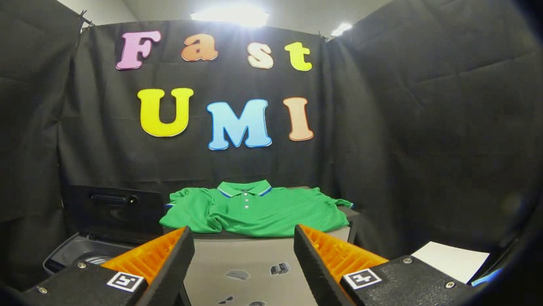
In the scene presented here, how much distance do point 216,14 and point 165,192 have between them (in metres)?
2.67

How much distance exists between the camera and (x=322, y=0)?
210.2 centimetres

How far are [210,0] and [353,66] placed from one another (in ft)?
7.38

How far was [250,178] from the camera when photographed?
1175 millimetres

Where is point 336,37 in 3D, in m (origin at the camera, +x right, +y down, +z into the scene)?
(0.483, -0.901, 1.249)

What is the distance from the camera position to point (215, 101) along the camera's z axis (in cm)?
115.4

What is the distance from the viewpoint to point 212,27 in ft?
3.86

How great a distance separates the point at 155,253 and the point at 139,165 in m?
1.08

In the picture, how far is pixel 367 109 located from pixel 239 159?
753mm

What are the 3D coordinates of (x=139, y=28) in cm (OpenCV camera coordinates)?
(-84.2, -92.9, 97.6)

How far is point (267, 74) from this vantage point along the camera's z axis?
1.24 m

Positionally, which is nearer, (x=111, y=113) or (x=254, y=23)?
(x=111, y=113)

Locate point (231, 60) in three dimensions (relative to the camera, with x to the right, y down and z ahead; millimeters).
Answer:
(-238, -657, 1196)

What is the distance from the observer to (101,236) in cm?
48.4

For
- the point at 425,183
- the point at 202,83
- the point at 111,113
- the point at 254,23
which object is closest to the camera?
the point at 425,183

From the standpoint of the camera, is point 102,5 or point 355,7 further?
point 355,7

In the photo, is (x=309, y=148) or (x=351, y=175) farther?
(x=309, y=148)

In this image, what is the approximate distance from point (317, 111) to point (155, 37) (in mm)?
1172

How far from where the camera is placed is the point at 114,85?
0.93 metres

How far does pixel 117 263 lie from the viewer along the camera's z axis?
7.9 cm

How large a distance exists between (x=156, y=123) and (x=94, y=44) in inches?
31.46

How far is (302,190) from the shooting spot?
0.59 metres

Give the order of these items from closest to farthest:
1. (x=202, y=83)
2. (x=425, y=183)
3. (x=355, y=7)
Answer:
(x=425, y=183)
(x=202, y=83)
(x=355, y=7)
